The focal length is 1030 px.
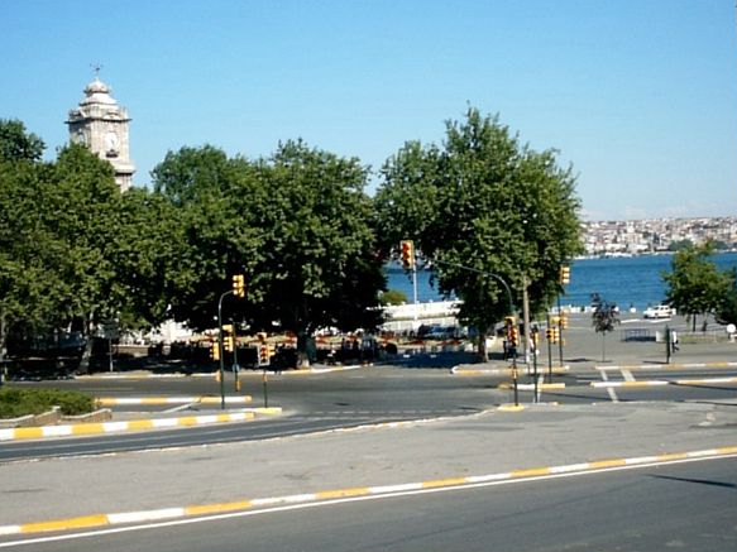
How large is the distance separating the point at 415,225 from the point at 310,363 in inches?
430

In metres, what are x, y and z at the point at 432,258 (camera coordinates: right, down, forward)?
(3.83, -1.05, 61.26)

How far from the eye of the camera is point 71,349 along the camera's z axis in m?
79.8

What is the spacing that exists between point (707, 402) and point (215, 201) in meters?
36.9

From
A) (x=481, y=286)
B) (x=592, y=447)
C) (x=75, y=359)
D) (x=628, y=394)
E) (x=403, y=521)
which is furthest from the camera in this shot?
(x=75, y=359)

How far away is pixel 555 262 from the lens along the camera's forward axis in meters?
60.0

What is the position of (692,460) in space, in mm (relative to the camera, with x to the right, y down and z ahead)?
(6799, 3876, 21692)

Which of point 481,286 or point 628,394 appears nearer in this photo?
point 628,394

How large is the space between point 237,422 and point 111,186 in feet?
105

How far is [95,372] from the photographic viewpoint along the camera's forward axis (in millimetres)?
64945

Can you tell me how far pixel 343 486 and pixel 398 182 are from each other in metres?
46.5

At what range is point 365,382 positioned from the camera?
51938 mm

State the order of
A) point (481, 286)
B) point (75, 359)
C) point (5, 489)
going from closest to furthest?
1. point (5, 489)
2. point (481, 286)
3. point (75, 359)

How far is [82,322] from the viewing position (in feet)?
220

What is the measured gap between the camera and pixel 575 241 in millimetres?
59808

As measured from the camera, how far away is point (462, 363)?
60.4 m

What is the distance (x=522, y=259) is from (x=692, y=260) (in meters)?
24.3

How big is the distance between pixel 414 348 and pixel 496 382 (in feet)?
88.5

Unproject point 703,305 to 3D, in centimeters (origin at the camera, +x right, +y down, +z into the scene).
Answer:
(2452, 213, 7534)

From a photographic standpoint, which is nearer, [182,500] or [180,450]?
[182,500]

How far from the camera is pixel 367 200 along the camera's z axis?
207 ft

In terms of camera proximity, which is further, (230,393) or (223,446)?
(230,393)

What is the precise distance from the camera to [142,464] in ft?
71.1
